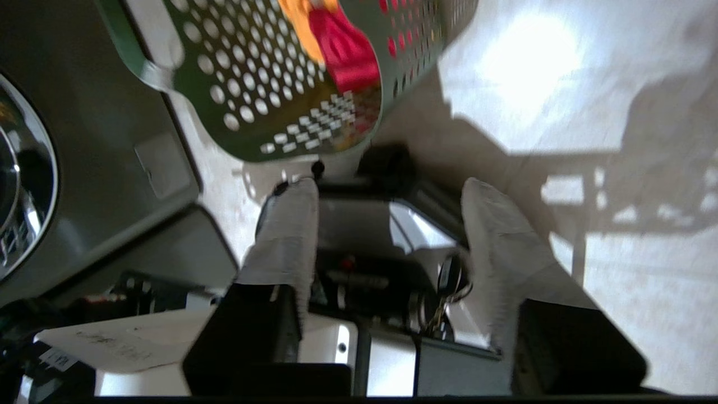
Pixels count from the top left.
### For point (577,211) and point (567,20), which is farther from the camera?
A: point (577,211) B: point (567,20)
A

### Could you tell me how far apart point (567,20) and point (577,211) really are?
A: 308mm B: 50mm C: 92mm D: 169mm
A

### Which is the more faraway one, point (266,111) or point (190,262)?
A: point (266,111) B: point (190,262)
B

### What depth would a depth sensor at the camera report for point (235,186)?
A: 477mm B: 1068mm C: 714mm
B

### Tell me the distance between the camera and point (270,147).
A: 510mm B: 239mm C: 1089mm D: 2326mm
A

### What's the distance to point (203,202) from the camera position?
A: 692mm B: 404mm C: 236mm D: 1186mm
D

### Between point (190,262) and point (203,202), what's the distance?
A: 616mm B: 348mm C: 197mm
C

